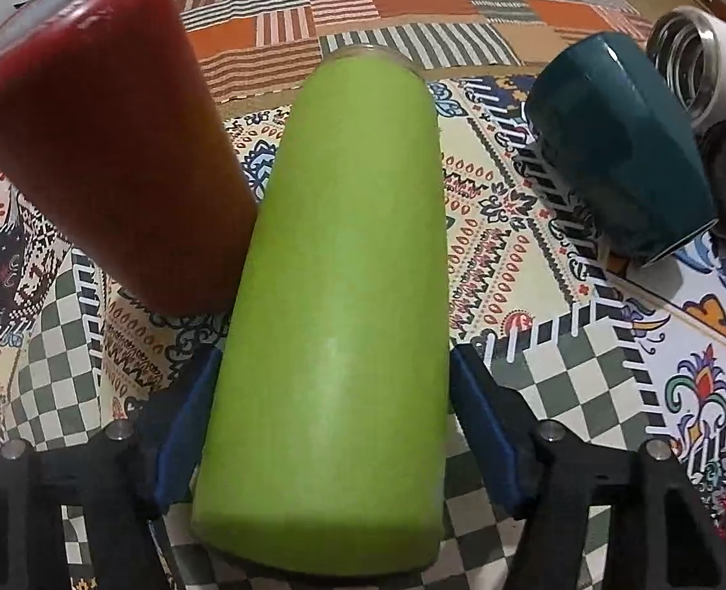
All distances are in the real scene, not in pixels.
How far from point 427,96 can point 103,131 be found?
11.8cm

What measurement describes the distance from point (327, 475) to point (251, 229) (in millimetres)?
82

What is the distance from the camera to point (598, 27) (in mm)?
533

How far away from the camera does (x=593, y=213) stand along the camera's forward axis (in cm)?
15.3

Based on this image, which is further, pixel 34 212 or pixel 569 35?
pixel 569 35

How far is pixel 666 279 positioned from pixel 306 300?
0.549 feet

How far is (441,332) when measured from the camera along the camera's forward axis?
0.10m

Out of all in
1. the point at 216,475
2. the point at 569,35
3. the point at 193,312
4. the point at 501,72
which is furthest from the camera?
the point at 569,35

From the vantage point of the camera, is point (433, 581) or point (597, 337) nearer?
point (433, 581)

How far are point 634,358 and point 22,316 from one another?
0.43 m

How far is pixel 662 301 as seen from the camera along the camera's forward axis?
0.472 ft

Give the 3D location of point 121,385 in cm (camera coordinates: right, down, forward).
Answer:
(-9.0, 3.7, 12.8)

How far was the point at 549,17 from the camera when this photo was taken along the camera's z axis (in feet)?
1.76

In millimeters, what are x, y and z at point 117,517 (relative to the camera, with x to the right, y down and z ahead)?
(-41, 41, 52)

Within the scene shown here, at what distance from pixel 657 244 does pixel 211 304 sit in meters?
0.17

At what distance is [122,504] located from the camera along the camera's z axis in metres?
0.06

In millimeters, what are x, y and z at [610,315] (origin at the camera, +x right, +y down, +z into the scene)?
(104, 11, 144)

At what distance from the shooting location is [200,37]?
53.0 centimetres

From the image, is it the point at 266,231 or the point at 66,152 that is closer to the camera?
the point at 66,152

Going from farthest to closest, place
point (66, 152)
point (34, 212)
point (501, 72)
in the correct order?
1. point (501, 72)
2. point (34, 212)
3. point (66, 152)

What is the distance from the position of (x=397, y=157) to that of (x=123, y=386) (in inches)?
4.99

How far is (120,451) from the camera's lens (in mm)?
66

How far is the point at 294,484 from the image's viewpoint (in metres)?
0.07
